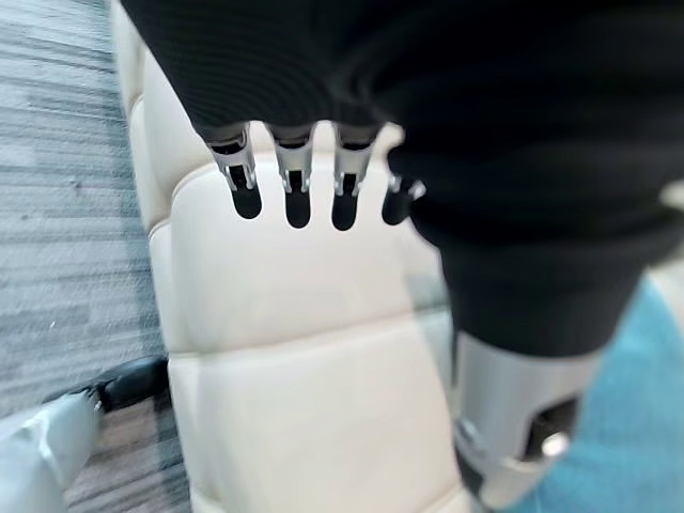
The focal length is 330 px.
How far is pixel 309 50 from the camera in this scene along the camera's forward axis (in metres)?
0.06

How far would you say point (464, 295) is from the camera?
7.3 cm

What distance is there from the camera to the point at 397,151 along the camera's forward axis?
0.240 ft

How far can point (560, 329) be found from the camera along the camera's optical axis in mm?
64

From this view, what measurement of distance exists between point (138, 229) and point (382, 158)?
505 mm

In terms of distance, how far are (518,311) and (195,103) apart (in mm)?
87

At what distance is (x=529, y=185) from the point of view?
55mm

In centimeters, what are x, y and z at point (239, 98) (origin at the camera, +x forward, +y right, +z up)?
(7.8, -2.5, 4.1)

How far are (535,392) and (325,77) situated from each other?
0.08m

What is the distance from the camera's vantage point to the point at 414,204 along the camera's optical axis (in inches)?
3.09

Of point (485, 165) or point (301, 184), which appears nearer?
point (485, 165)

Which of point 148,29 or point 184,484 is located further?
point 184,484

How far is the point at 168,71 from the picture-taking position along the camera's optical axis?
72mm

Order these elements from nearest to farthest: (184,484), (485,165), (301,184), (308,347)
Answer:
(485,165)
(301,184)
(308,347)
(184,484)

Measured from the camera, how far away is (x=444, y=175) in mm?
64

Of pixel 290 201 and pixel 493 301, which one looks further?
pixel 290 201

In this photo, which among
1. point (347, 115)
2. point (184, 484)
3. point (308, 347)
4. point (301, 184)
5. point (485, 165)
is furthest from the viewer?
point (184, 484)

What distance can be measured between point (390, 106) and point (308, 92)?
0.02m

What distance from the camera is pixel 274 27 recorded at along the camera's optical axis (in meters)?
0.06

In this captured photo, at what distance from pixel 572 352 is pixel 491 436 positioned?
0.03 m

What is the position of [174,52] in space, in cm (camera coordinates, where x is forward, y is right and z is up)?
(6.5, -3.4, 4.3)

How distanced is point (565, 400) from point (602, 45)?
65 mm

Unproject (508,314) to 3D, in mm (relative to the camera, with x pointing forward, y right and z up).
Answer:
(67, 32, -8)
